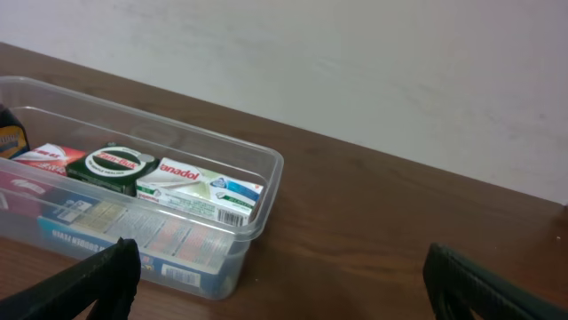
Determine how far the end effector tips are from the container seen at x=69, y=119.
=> 35 cm.
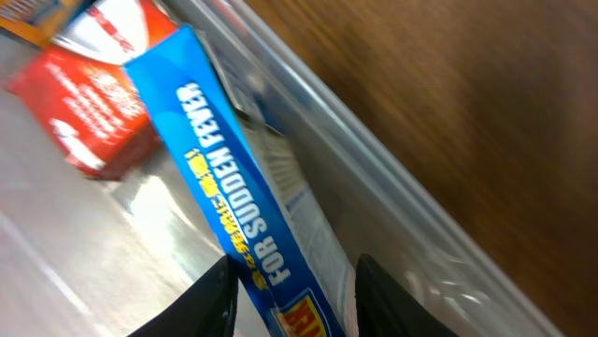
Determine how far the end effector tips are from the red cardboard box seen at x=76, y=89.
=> 14 cm.
